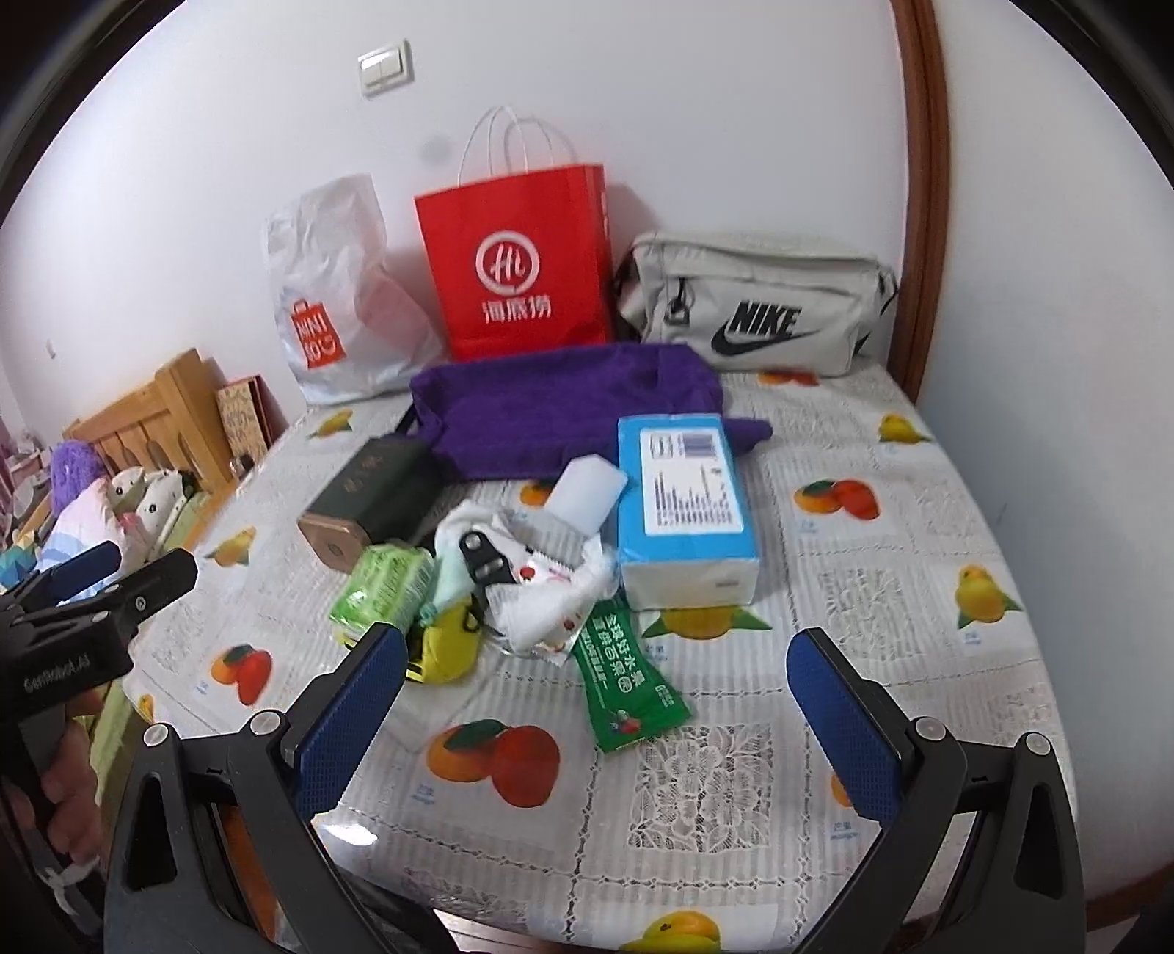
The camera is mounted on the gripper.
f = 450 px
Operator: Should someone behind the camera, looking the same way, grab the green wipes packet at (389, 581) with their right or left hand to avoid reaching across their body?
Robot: Left.
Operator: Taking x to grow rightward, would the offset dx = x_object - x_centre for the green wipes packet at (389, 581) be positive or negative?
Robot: Negative.
